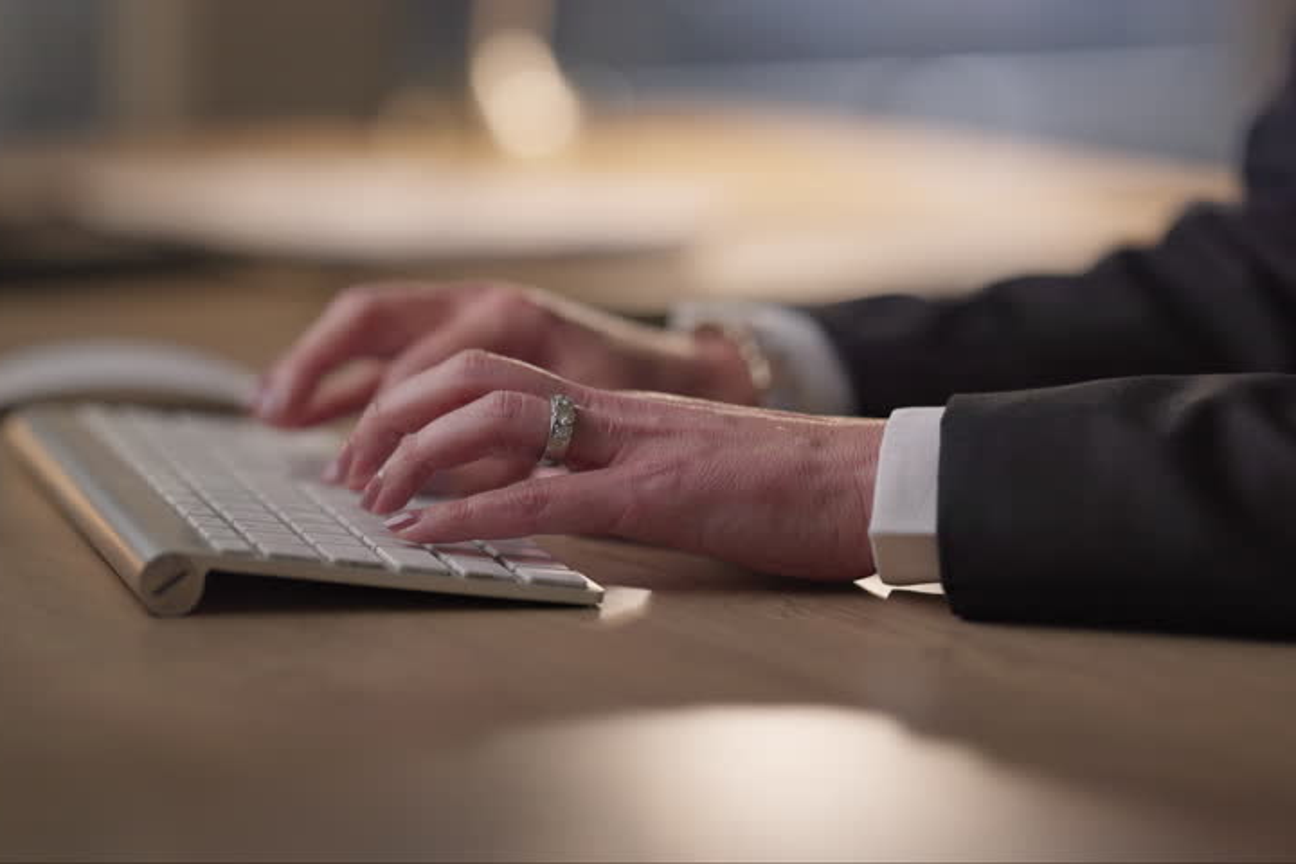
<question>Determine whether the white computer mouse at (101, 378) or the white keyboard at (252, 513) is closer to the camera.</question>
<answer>The white keyboard</answer>
